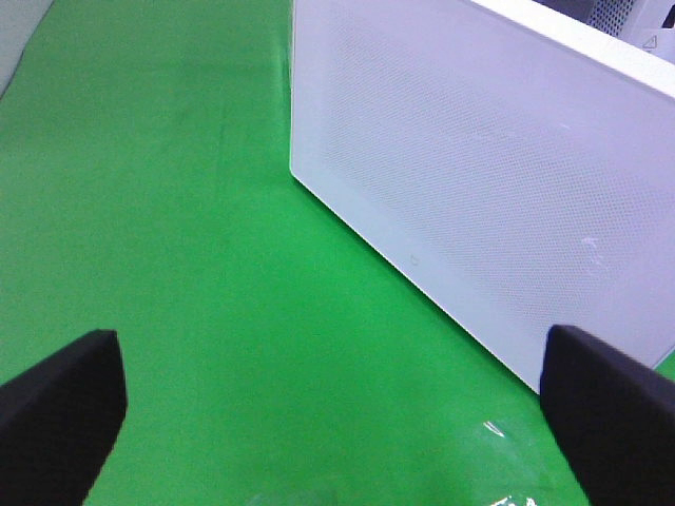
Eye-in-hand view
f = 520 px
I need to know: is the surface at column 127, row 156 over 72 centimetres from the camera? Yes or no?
No
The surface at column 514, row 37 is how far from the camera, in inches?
10.9 inches
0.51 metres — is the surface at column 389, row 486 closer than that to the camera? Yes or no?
Yes
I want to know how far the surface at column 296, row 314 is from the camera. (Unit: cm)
44.6 centimetres
